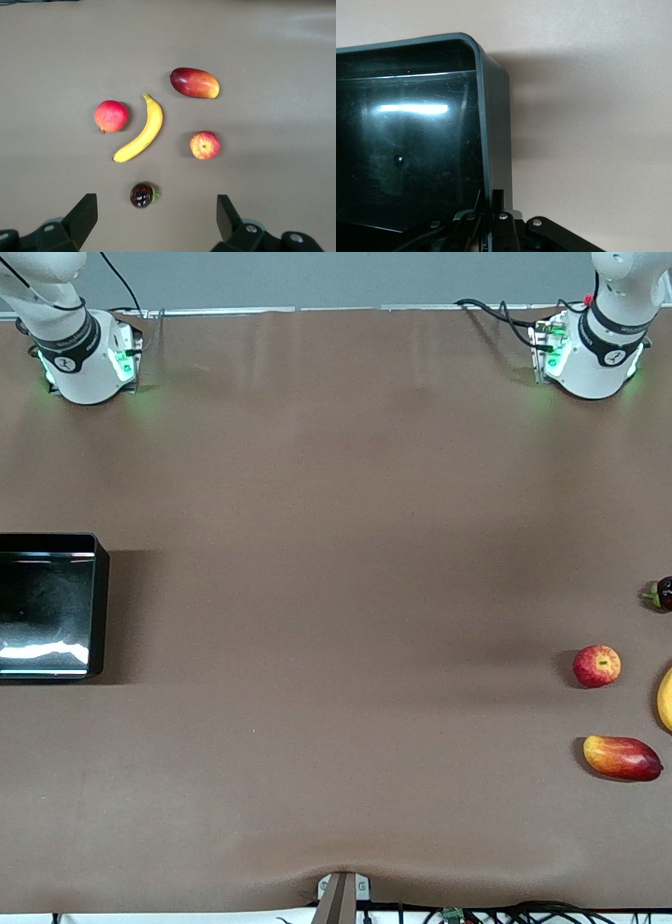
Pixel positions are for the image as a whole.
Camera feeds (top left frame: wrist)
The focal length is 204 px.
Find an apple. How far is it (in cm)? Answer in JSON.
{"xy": [205, 145], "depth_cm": 47.1}
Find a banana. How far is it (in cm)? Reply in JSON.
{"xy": [141, 133], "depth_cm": 50.7}
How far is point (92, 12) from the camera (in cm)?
52.8
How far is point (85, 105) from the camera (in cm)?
54.4
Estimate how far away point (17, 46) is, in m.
0.543
